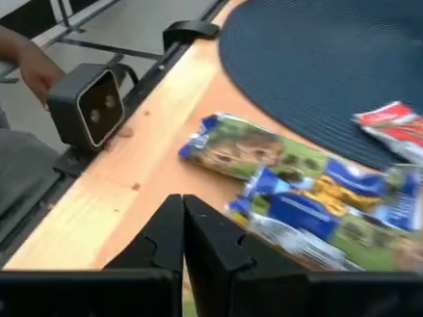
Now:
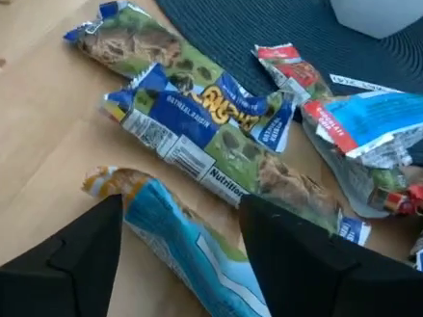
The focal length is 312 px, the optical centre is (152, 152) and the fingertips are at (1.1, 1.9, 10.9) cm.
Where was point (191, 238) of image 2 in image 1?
out of view
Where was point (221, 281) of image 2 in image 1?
out of view
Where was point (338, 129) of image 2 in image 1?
out of view
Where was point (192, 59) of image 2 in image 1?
[295, 153]
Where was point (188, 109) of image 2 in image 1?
[304, 206]
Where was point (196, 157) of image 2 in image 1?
[322, 250]
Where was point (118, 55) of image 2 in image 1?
[228, 162]
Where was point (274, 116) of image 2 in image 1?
[399, 192]
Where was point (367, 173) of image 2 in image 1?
out of view
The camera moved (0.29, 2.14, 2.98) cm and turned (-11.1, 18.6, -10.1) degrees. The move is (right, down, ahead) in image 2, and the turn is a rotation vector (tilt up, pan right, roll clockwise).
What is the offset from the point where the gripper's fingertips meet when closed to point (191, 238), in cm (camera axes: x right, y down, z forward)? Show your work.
In image 1: out of view, so can't triangulate
Depth by eye: about 10.4 cm
Right of the camera = (x - centre x) * depth / focal length = (191 - 152) * 10.4 / 312 = 1.3 cm
Down from the camera = (y - centre y) * depth / focal length = (238 - 152) * 10.4 / 312 = 2.9 cm
Offset = (right, down, depth) - fingertips = (1.3, 2.9, 10.4) - (1.1, 1.9, 10.9) = (0.2, 1.0, -0.5) cm
Between the fingers? yes
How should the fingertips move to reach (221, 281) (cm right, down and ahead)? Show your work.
In image 1: out of view, so can't triangulate
Depth by eye: about 10.2 cm
Right of the camera = (x - centre x) * depth / focal length = (221 - 152) * 10.2 / 312 = 2.3 cm
Down from the camera = (y - centre y) * depth / focal length = (281 - 152) * 10.2 / 312 = 4.2 cm
Offset = (right, down, depth) - fingertips = (2.3, 4.2, 10.2) - (1.1, 1.9, 10.9) = (1.2, 2.3, -0.7) cm
Between the fingers? no
